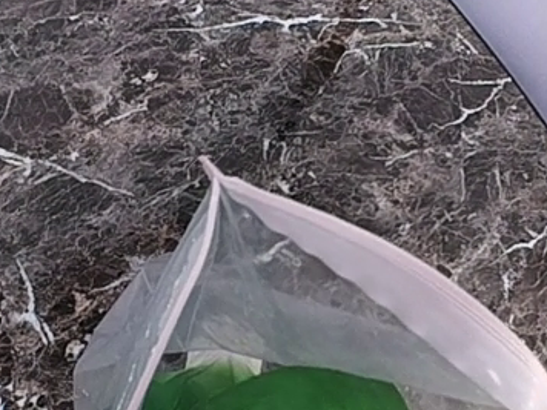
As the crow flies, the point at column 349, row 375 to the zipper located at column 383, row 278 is 1.9 in.
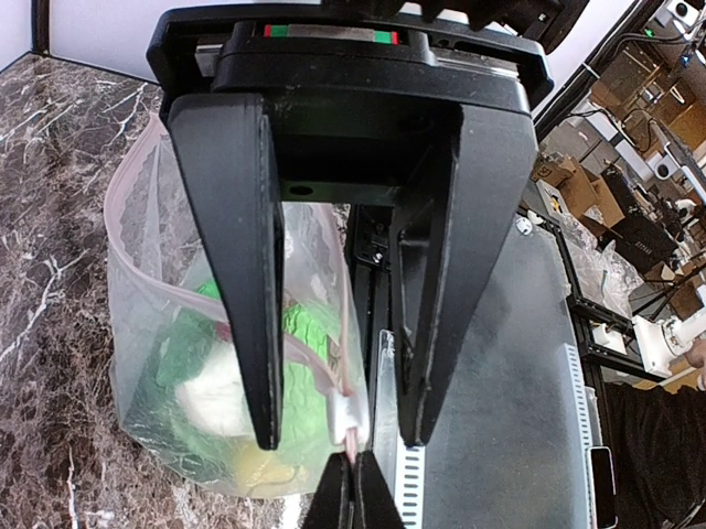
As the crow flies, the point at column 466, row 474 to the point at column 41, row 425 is 18.5 in.
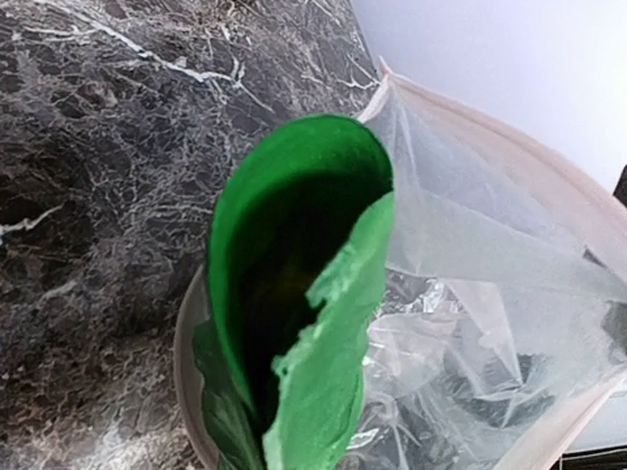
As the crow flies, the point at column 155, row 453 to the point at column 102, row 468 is 1.2 in.
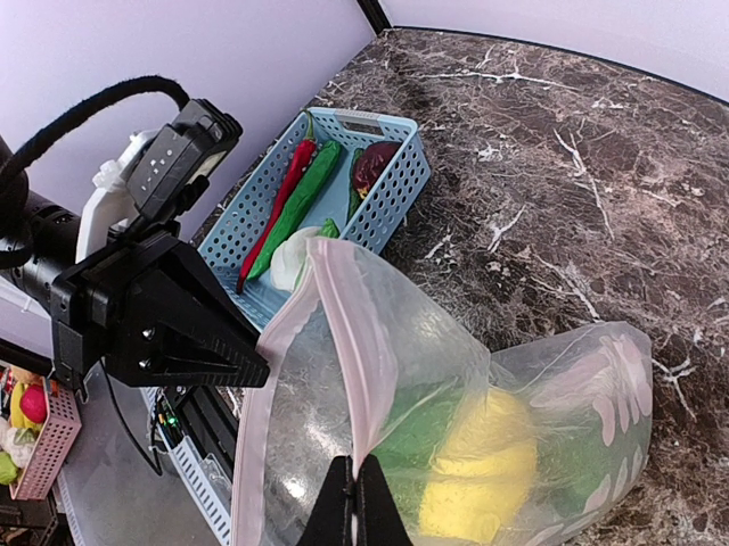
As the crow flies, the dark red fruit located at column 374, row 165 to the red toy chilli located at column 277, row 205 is 6.9 in.
